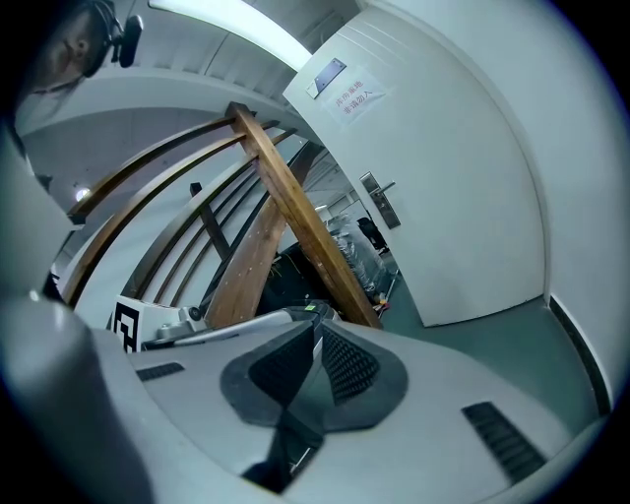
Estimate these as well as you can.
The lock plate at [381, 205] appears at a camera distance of 77.1 cm.
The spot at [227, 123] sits 82.3 cm from the camera.
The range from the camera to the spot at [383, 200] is 75.5 cm.
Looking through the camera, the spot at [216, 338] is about 9.8 cm away.
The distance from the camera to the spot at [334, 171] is 381.7 cm.
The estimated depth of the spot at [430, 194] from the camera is 60.4 cm.
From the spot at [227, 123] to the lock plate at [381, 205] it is 125.3 cm.
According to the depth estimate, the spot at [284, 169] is 94.0 cm from the camera.
